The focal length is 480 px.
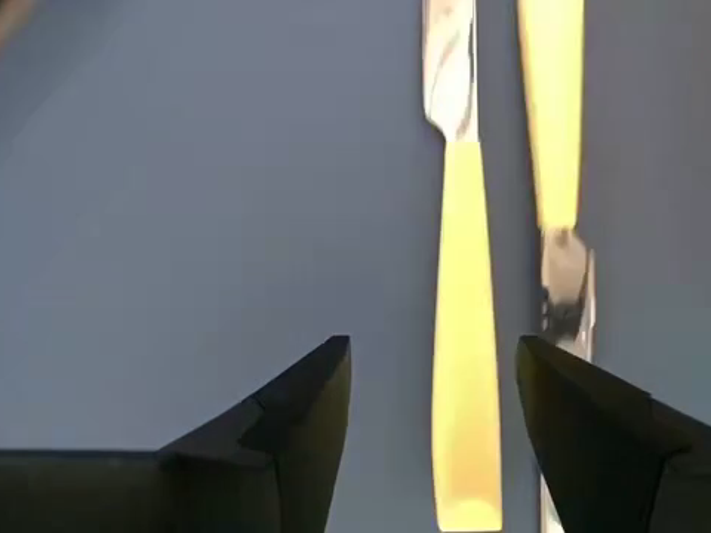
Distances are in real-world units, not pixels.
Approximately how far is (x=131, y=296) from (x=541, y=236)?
12.8 centimetres

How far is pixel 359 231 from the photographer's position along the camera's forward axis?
14.9 cm

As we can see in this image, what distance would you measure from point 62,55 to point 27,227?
5.4cm

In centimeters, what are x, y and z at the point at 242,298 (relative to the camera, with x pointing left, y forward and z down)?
(3.5, 15.1, 1.0)

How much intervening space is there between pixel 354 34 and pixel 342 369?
0.108 m

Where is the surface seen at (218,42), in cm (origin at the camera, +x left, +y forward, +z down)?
(4.2, 15.1, -6.9)

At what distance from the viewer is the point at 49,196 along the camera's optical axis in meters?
0.154

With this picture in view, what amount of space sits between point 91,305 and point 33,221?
0.032 m

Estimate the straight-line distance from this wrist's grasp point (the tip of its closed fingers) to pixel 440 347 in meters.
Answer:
0.032

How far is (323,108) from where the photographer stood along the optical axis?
0.150 meters

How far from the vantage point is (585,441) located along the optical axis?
0.241ft

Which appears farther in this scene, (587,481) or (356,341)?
(356,341)

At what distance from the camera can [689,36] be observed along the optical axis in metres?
0.142

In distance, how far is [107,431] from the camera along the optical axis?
0.153 meters

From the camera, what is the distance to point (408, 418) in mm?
148

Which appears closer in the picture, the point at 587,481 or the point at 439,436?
the point at 587,481

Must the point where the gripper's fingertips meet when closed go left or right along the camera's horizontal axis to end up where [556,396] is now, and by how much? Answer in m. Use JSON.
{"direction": "right", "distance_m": 0.018}

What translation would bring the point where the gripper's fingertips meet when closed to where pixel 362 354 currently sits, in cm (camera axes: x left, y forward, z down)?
(1.5, 4.1, 0.7)

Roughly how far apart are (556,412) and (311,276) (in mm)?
86

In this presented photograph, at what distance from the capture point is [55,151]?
15.4cm

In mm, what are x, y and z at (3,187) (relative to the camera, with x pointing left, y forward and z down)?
(108, 155, -24)

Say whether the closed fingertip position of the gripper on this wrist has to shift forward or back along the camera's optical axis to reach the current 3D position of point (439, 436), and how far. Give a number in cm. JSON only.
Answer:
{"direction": "forward", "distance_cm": 3.0}

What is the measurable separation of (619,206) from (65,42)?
0.587ft

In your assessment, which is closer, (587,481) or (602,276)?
(587,481)

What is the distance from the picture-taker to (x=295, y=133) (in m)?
0.150
